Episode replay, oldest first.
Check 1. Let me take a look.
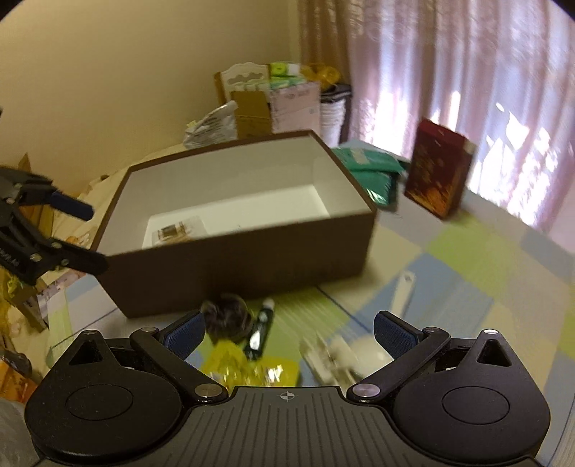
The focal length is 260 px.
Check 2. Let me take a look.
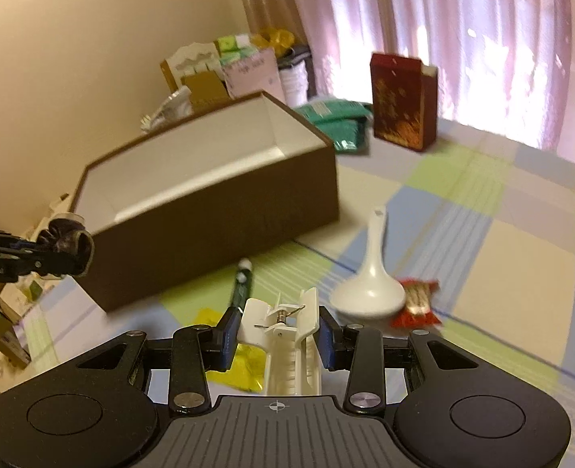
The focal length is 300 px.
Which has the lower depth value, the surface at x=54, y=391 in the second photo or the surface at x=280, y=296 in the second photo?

The surface at x=54, y=391 in the second photo.

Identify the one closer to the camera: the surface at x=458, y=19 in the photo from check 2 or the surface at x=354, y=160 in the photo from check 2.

The surface at x=354, y=160 in the photo from check 2.

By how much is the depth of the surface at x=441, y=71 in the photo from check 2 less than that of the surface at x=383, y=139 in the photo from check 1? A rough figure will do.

367 millimetres.

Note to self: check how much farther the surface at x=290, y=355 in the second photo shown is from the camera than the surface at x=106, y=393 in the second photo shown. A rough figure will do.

Around 78 millimetres.

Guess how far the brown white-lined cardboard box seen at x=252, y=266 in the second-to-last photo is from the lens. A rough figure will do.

Around 297 millimetres.

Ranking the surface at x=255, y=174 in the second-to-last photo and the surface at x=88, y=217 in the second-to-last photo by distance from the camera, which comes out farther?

The surface at x=255, y=174 in the second-to-last photo.

